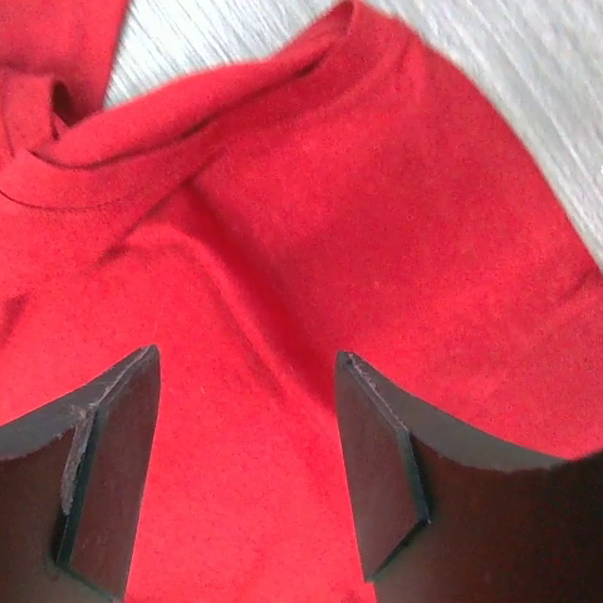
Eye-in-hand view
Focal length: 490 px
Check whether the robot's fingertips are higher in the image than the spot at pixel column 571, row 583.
yes
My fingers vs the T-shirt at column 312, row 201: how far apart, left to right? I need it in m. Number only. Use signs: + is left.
-0.029
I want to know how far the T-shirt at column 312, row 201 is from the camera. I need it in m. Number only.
0.226
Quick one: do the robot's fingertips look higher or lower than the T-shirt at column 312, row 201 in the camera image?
lower
